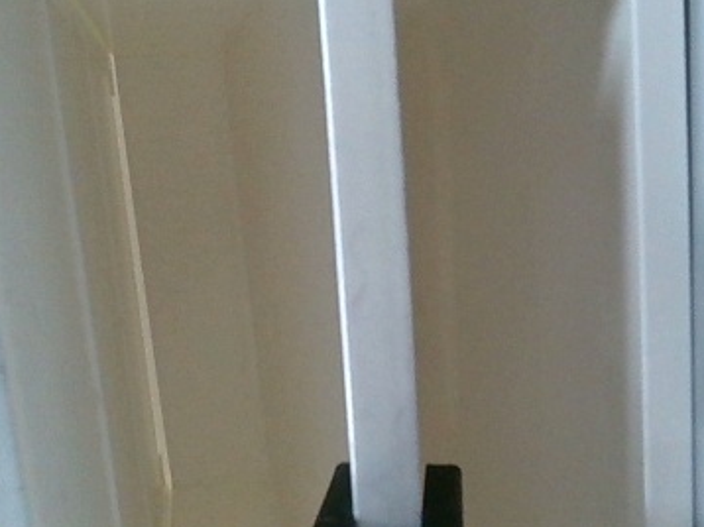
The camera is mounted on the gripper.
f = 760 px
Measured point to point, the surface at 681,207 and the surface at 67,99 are 0.16 meters apart.
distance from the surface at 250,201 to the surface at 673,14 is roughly 0.22 meters
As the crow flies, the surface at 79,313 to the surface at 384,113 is 0.11 meters.
